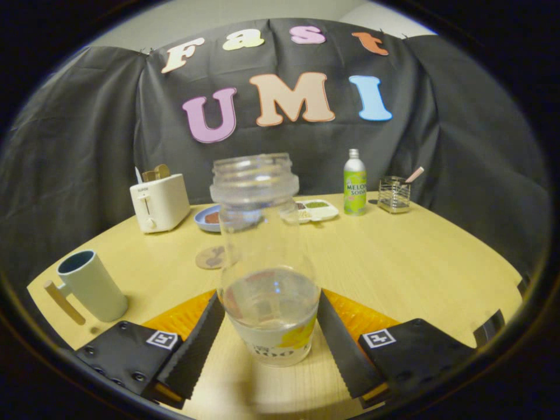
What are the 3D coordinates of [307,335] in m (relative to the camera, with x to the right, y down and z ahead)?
(0.021, 0.105, 0.110)

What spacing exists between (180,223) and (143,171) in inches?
24.22

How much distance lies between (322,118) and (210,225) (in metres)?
0.65

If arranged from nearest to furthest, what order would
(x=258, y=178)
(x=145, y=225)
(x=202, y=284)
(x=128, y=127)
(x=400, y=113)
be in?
(x=258, y=178)
(x=202, y=284)
(x=145, y=225)
(x=400, y=113)
(x=128, y=127)

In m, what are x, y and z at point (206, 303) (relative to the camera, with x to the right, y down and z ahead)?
(-0.051, 0.075, 0.111)

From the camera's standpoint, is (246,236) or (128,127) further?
(128,127)

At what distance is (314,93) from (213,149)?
1.741ft

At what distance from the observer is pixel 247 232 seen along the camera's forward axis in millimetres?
85

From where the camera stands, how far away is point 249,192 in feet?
0.26

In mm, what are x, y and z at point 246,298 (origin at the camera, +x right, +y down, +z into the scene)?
(-18, 57, 94)

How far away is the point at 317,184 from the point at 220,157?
1.494 feet

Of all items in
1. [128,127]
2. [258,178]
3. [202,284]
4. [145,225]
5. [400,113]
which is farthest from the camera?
[128,127]

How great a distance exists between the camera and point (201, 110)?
72.4 cm

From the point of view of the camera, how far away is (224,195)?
0.08 meters

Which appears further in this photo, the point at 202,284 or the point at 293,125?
the point at 293,125

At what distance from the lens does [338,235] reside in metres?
0.39

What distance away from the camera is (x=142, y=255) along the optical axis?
361 mm

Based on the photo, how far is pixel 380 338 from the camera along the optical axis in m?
0.06

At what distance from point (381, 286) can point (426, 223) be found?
0.29 m

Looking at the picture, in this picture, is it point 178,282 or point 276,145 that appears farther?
point 276,145

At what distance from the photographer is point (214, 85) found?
0.67 metres

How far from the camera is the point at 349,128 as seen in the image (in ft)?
2.30

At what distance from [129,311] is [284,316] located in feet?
0.89
